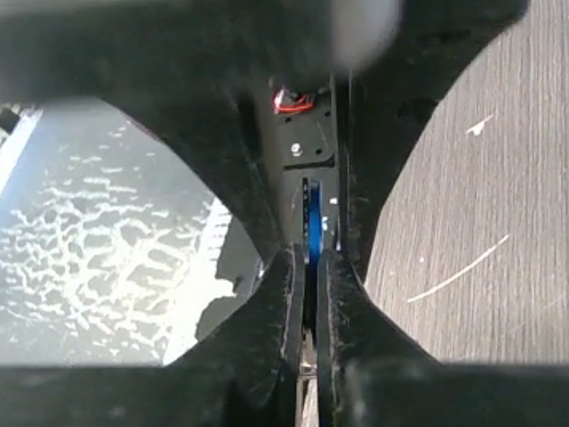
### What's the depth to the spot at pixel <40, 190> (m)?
0.716 meters

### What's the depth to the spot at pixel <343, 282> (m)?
0.116 meters

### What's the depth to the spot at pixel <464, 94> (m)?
0.487 meters

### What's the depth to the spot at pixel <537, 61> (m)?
0.466 meters

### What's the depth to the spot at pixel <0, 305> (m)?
0.640 meters

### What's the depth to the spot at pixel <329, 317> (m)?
0.099 meters

